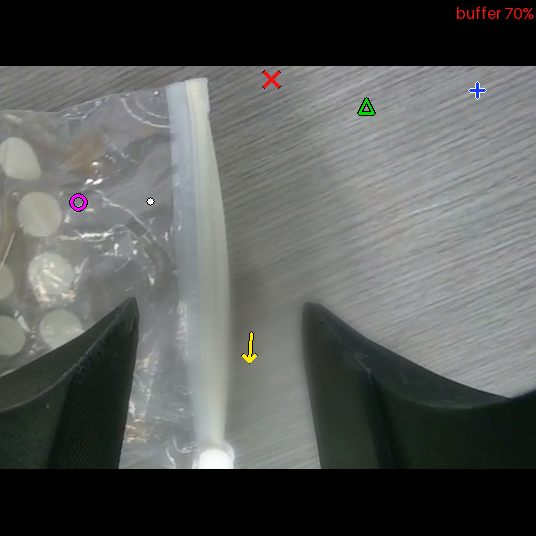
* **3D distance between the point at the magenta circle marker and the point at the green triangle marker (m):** 0.118
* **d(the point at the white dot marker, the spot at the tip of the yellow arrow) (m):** 0.079
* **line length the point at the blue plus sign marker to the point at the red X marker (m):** 0.079
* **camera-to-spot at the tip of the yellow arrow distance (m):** 0.195
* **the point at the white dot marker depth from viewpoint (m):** 0.173
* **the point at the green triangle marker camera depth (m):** 0.174
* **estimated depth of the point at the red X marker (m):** 0.169
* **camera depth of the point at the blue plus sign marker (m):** 0.176
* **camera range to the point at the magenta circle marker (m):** 0.172
